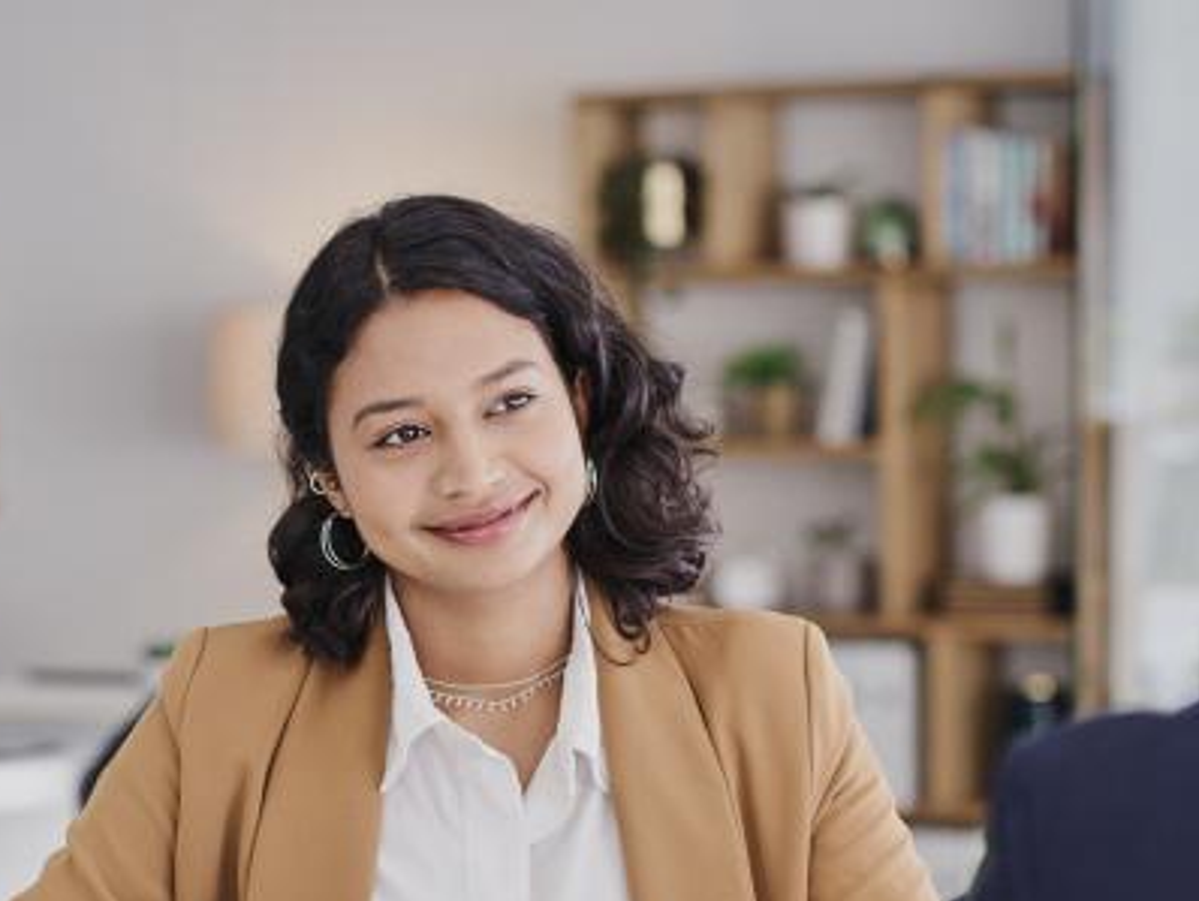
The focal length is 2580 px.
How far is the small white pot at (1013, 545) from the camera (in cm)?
619.9
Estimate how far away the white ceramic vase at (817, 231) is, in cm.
623.0
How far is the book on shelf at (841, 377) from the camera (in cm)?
626.2
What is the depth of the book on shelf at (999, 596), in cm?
620.7
